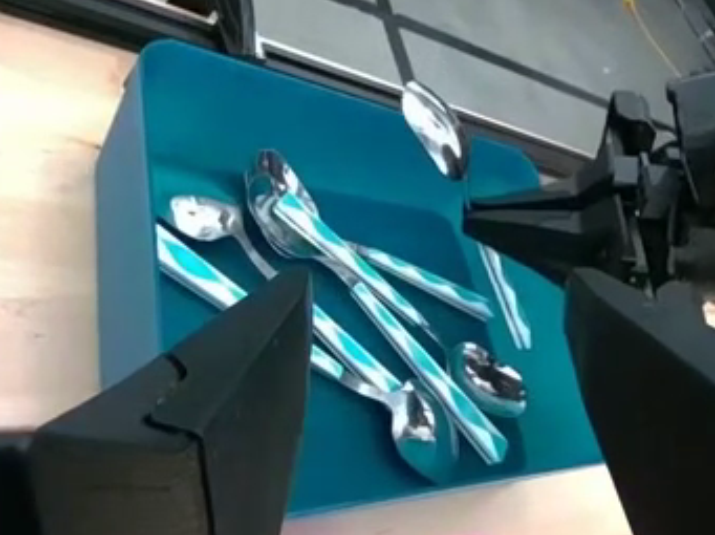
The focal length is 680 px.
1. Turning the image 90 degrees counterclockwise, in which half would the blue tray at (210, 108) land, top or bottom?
Bottom
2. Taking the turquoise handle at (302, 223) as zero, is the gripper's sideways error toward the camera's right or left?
Right
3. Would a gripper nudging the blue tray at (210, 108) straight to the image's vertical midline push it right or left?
Right
